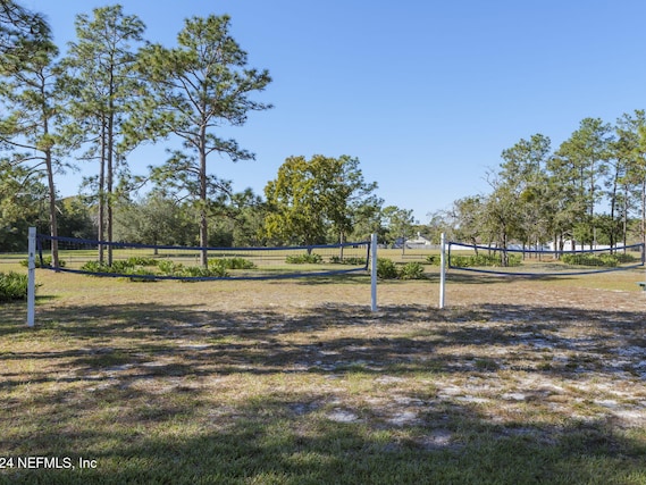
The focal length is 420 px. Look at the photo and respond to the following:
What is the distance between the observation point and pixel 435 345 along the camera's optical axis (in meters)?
5.71

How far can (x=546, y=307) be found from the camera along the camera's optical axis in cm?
942

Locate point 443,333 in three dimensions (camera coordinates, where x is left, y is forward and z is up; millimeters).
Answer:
(-1894, 6542, -1427)

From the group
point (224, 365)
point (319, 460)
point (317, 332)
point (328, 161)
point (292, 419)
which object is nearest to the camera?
point (319, 460)

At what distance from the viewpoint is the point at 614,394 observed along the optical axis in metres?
3.75

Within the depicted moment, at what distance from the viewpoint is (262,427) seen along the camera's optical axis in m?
3.03

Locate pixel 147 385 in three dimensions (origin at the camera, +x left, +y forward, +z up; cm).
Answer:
(165, 400, -135)

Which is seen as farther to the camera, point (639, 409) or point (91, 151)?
point (91, 151)

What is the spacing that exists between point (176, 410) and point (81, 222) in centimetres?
7082

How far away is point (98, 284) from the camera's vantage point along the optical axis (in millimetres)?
15501

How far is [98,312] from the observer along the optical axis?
8619mm

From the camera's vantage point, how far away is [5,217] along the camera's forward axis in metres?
20.5

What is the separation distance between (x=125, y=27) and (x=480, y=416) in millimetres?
23599

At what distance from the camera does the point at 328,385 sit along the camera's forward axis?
4.00 m

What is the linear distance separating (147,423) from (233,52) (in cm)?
1861

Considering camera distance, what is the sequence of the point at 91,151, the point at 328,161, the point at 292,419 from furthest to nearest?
1. the point at 328,161
2. the point at 91,151
3. the point at 292,419

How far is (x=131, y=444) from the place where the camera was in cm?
276

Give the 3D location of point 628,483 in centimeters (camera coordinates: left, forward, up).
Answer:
(-170, 229, -134)

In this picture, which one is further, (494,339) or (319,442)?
(494,339)

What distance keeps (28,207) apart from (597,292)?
79.5 ft

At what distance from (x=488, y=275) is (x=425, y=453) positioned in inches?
820

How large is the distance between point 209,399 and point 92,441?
99 centimetres

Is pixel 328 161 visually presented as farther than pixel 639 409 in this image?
Yes
